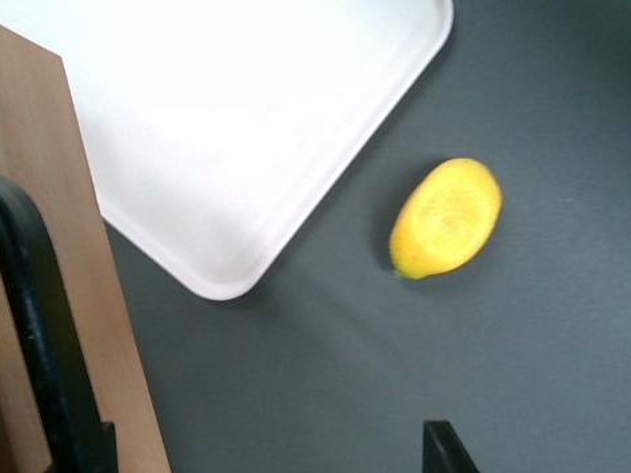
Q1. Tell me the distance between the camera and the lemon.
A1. 0.318 metres

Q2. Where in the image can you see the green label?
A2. not in frame

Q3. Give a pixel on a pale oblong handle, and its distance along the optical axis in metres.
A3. not in this picture

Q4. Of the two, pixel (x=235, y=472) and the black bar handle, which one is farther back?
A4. pixel (x=235, y=472)

